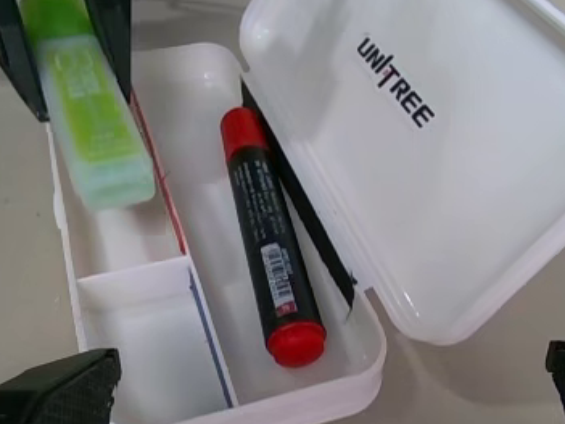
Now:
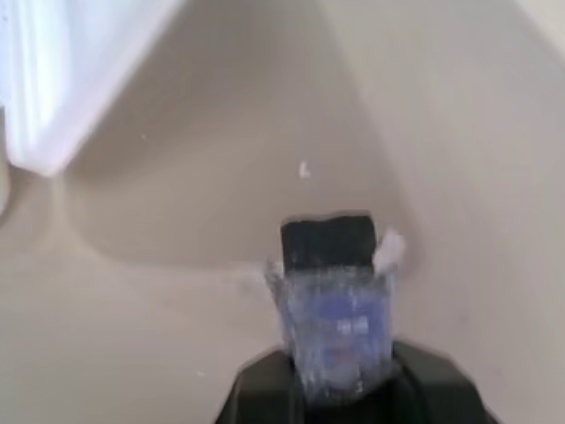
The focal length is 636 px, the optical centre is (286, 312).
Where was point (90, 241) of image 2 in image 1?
[458, 391]
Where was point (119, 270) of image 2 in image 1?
[492, 413]
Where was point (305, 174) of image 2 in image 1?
out of view
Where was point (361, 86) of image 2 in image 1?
out of view
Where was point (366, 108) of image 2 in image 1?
out of view
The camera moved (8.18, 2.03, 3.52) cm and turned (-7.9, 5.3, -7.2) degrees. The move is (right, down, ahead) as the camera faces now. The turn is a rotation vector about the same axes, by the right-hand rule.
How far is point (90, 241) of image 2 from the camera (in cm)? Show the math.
Match in image 1: (458, 391)
Lens distortion: small
With the camera's turn undone = (458, 391) rotated by (7.9, -5.3, 7.2) degrees = (390, 319)
Shift in x = 390 - 90 = 300 px
Pixels from centre = 390 - 286 = 104 px
Depth = (focal length · move right - pixels from centre · move ahead) / shift = (636 · 8.18 - 104 · 3.52) / 300 = (5202.48 - 366.08) / 300 = 4836.4 / 300 = 16.1 cm
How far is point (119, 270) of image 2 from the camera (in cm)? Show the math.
Match in image 1: (492, 413)
Lens distortion: small
With the camera's turn undone = (492, 413) rotated by (7.9, -5.3, 7.2) degrees = (418, 344)
Shift in x = 418 - 119 = 299 px
Pixels from centre = 418 - 286 = 132 px
Depth = (focal length · move right - pixels from centre · move ahead) / shift = (636 · 8.18 - 132 · 3.52) / 299 = (5202.48 - 464.64) / 299 = 4737.84 / 299 = 15.8 cm
